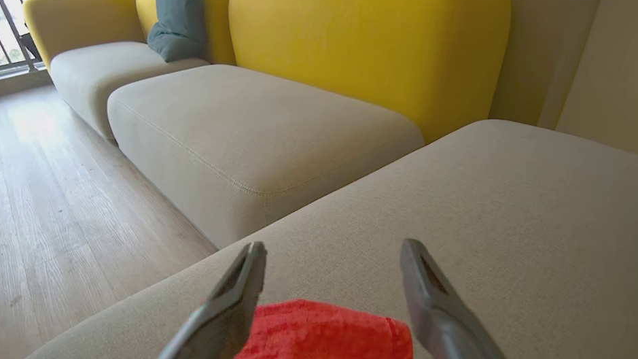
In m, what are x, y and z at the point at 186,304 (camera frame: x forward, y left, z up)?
(0.392, 0.155, -0.147)

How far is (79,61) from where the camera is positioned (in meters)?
1.650

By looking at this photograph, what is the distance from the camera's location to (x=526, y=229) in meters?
0.453

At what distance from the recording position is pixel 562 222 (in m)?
0.461

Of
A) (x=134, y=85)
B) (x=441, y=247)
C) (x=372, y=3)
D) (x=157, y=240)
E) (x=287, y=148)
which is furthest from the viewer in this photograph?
(x=134, y=85)

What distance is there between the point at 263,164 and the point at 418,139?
39.8 cm

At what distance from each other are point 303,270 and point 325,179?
0.952ft

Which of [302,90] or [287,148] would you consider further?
[302,90]

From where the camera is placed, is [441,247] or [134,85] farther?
[134,85]

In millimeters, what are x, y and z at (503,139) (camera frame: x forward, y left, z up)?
(684, -381, 82)

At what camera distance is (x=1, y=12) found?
2.470m

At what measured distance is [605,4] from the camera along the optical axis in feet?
2.799

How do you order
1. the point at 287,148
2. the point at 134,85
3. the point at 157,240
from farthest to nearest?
the point at 134,85
the point at 157,240
the point at 287,148

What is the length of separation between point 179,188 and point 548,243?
2.699ft

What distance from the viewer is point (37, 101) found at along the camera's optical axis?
7.505 ft

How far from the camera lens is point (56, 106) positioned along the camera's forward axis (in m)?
2.163

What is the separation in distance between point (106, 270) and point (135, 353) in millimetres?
730

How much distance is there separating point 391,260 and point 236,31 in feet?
4.287

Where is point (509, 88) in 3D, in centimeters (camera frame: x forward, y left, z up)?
(94.5, -54.0, 25.7)

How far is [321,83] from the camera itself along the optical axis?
1116mm

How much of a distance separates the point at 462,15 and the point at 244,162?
1.920ft

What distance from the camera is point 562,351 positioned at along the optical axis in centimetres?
30.5

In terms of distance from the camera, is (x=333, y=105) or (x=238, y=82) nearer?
(x=333, y=105)
